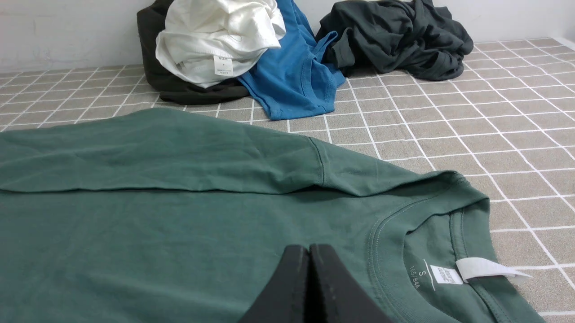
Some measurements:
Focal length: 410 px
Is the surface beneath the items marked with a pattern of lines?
Yes, it is.
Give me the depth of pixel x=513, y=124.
48.6 cm
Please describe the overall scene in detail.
A dark green garment is spread over a pale surface marked with a grid of lines, with white labels visible near its right side. Behind it lie crumpled pieces of black, white and blue fabric. A dark, pointed gripper tip extends into view from the bottom edge.
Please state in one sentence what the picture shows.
The picture shows a dark green garment laid out on a grid-lined surface, with several crumpled cloth items behind it and a dark gripper tip in the foreground.
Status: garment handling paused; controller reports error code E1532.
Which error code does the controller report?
The controller reports error code E1532.
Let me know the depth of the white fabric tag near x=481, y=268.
29.9 cm
